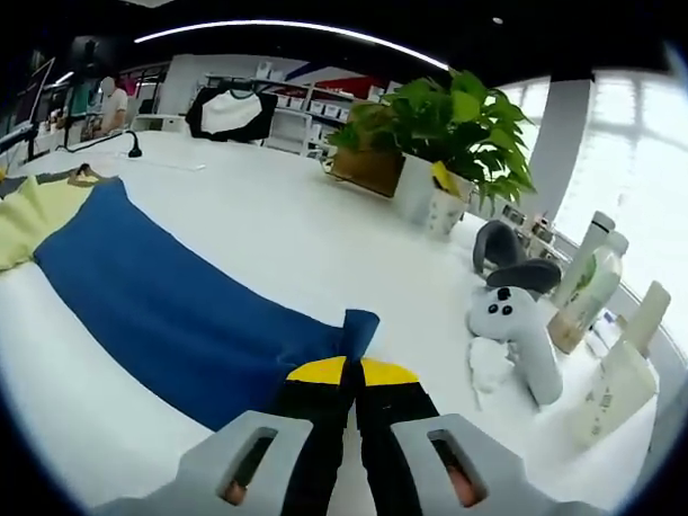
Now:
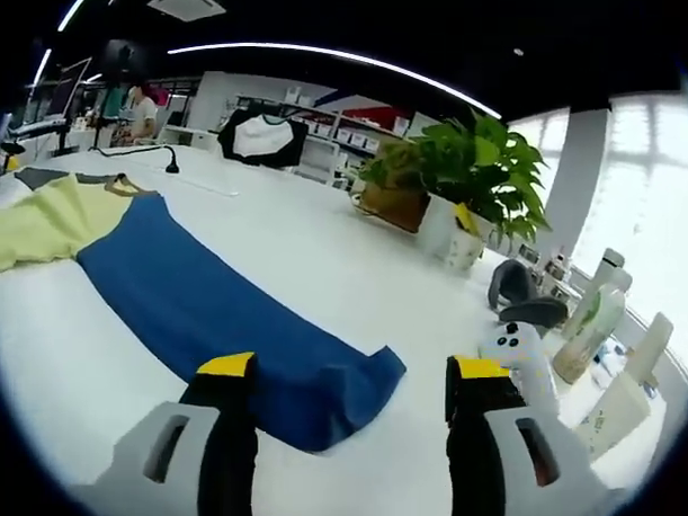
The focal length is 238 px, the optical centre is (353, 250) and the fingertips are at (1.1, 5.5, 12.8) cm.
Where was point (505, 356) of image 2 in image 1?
[497, 326]
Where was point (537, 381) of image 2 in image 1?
[538, 353]
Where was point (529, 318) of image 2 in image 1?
[518, 283]
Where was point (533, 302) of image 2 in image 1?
[522, 265]
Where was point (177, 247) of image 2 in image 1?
[134, 233]
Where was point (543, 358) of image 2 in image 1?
[541, 327]
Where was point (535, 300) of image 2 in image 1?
[524, 262]
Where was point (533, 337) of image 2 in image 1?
[528, 303]
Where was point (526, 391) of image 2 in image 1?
[524, 365]
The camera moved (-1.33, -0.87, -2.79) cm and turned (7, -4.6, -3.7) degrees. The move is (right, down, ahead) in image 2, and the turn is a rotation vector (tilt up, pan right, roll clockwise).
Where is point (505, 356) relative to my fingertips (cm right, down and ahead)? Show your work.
In image 1: (497, 326)
Lens distortion: too large to triangulate
Depth by eye ~ 18.0 cm
Right of the camera ~ 14.7 cm
Down from the camera ~ 10.3 cm
Offset = (right, down, depth) - fingertips = (14.7, 10.3, 18.0) - (1.1, 5.5, 12.8) = (13.6, 4.8, 5.2) cm
Between the fingers? no
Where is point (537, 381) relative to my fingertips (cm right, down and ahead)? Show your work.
In image 1: (538, 353)
Lens distortion: too large to triangulate
Depth by eye ~ 13.9 cm
Right of the camera ~ 16.4 cm
Down from the camera ~ 11.7 cm
Offset = (right, down, depth) - fingertips = (16.4, 11.7, 13.9) - (1.1, 5.5, 12.8) = (15.3, 6.2, 1.1) cm
Between the fingers? no
